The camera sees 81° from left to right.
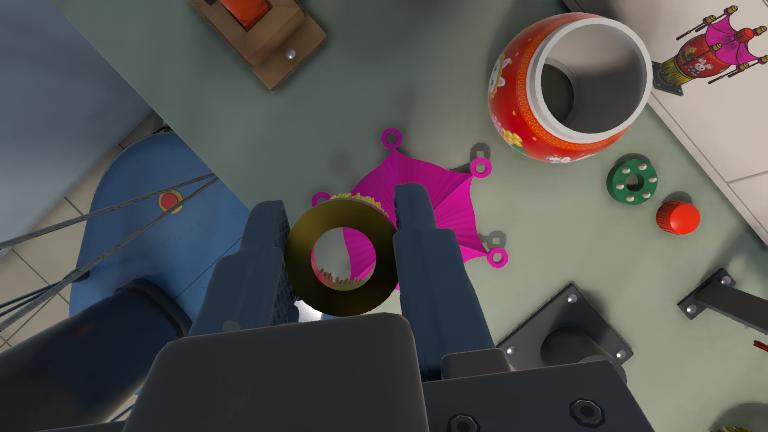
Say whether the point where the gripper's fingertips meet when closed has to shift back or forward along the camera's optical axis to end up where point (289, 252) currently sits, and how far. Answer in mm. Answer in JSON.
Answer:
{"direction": "back", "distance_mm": 18}

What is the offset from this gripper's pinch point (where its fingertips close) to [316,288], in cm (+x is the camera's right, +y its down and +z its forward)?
(-0.7, 1.9, -1.7)

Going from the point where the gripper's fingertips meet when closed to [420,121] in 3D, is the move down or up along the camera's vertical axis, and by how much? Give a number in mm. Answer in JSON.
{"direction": "up", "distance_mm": 79}

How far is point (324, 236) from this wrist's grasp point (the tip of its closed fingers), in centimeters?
21.8

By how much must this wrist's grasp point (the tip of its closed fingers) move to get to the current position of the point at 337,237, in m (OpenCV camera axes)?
(-0.025, 0.014, 0.215)

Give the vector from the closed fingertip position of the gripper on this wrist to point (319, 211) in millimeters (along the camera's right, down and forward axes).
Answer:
(-6, -5, -20)

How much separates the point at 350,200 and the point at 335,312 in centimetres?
3.6

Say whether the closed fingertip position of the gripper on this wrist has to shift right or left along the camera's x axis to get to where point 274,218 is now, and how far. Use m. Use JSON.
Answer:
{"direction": "left", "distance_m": 0.020}

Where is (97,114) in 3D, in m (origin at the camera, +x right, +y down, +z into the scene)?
(-0.605, -0.214, 0.957)

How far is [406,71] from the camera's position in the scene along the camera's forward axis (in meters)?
0.356

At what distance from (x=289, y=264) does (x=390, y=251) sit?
0.103 ft

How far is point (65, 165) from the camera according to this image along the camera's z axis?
1.033m

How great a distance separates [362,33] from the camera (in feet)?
1.155

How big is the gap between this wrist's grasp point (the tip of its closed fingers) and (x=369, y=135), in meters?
0.216

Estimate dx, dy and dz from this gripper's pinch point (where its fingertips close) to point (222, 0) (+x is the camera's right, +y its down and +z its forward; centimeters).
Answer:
(-8.4, -13.4, 11.6)

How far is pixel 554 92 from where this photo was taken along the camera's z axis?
1.181 feet

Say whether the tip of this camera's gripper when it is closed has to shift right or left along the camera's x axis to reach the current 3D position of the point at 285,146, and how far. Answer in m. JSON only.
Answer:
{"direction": "left", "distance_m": 0.065}

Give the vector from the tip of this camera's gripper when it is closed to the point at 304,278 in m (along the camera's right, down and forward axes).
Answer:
(-0.011, 0.016, -0.017)

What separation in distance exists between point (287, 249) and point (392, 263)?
0.033 meters

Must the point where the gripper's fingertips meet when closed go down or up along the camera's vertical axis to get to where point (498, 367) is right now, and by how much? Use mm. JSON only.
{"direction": "down", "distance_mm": 24}
